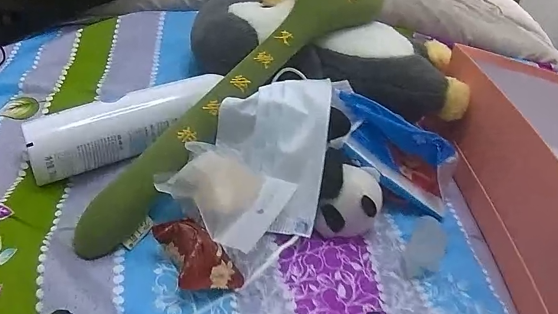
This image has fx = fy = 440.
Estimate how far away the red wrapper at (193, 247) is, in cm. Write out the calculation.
True span ≈ 5.5 cm
Endpoints: (180, 220), (214, 288)
Apparent span = √((214 − 180)² + (288 − 220)²) = 76 px
Depth = focal length × true span / apparent span = 440 × 5.5 / 76 = 31.8 cm
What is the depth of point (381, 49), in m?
0.421
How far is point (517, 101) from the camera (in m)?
0.480
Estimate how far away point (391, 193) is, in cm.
41.4
